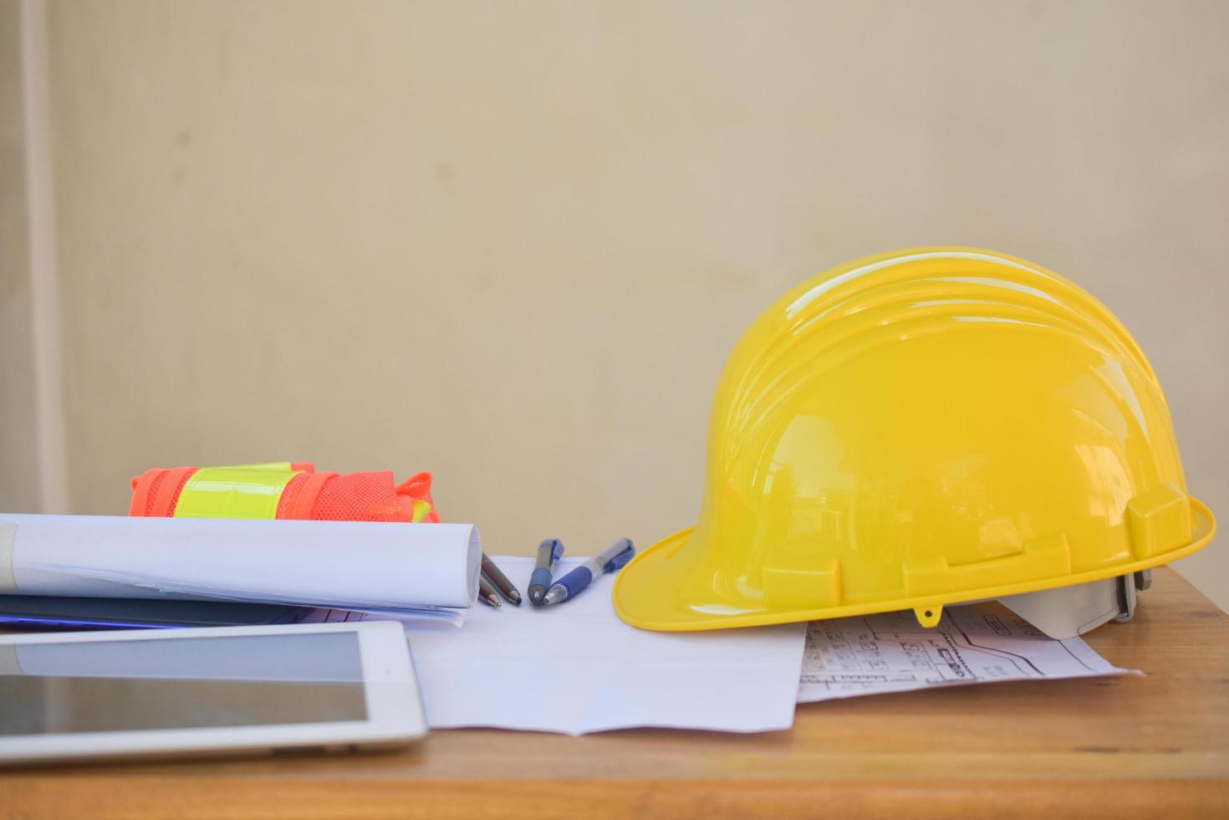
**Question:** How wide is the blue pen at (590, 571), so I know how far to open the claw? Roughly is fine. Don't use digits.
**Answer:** one centimetre

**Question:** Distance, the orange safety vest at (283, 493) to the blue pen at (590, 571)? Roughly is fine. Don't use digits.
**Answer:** seventeen centimetres

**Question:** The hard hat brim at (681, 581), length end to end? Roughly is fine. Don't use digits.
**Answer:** thirty centimetres

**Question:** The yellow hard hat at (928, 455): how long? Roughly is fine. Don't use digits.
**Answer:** twenty-seven centimetres

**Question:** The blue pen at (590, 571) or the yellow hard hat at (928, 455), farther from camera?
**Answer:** the blue pen

